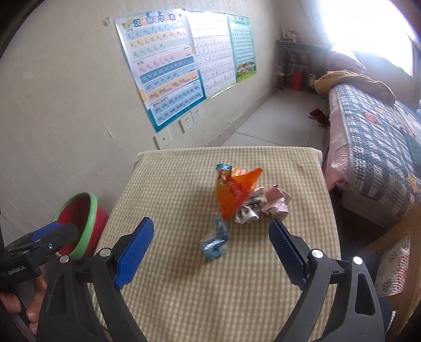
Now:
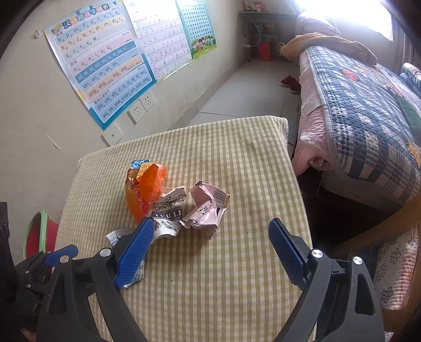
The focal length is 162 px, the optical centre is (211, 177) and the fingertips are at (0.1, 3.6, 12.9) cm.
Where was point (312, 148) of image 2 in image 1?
[339, 173]
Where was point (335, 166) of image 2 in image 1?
[352, 187]
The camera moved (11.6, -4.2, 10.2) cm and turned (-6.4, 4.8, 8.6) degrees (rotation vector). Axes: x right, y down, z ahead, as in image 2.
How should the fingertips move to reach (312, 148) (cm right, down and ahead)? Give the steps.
Same point in image 1: (339, 173)
Lens distortion: too large to triangulate
Estimated depth ≈ 22.6 cm
Right of the camera ≈ 16.8 cm
Down from the camera ≈ -4.8 cm
Offset = (right, down, depth) − fingertips = (16.8, -4.8, 22.6) − (0.1, 3.6, 12.9) = (16.7, -8.4, 9.7) cm
If I closed now, would that point be between the fingertips? no
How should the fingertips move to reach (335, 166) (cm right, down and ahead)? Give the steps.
Same point in image 1: (352, 187)
Lens distortion: too large to triangulate
Estimated depth ≈ 20.3 cm
Right of the camera ≈ 19.9 cm
Down from the camera ≈ -1.6 cm
Offset = (right, down, depth) − fingertips = (19.9, -1.6, 20.3) − (0.1, 3.6, 12.9) = (19.8, -5.2, 7.4) cm
If I closed now, would that point be between the fingertips? no
